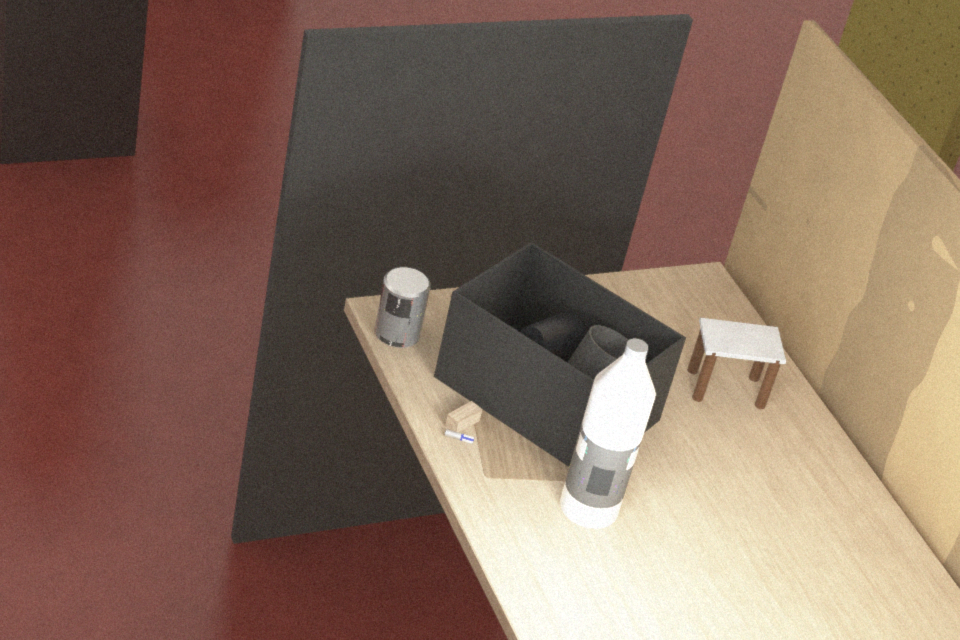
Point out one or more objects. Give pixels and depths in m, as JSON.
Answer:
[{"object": "block", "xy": [463, 417], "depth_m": 2.932}, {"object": "cup", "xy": [557, 333], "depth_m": 2.954}]

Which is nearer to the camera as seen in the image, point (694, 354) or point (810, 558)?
point (810, 558)

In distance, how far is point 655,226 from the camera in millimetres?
5032

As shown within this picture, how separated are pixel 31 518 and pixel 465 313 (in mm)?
1318

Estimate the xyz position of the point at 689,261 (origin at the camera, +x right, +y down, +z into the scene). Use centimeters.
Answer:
(53.1, -14.8, 493.7)

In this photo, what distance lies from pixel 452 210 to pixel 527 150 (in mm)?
174

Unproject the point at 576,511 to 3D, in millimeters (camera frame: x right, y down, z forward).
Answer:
(140, 277, 2822)

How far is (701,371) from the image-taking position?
3072 mm

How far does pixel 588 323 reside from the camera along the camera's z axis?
3.052 m

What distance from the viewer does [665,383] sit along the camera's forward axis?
2976 mm

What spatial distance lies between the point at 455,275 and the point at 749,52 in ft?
8.121

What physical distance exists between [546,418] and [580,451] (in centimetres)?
15.1

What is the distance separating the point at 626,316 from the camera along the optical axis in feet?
9.829

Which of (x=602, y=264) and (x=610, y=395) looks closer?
(x=610, y=395)

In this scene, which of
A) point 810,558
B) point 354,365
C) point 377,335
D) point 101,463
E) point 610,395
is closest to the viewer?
point 610,395

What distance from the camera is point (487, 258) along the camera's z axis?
3.637 m

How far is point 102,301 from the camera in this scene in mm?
4396

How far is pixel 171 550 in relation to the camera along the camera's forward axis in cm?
384.2
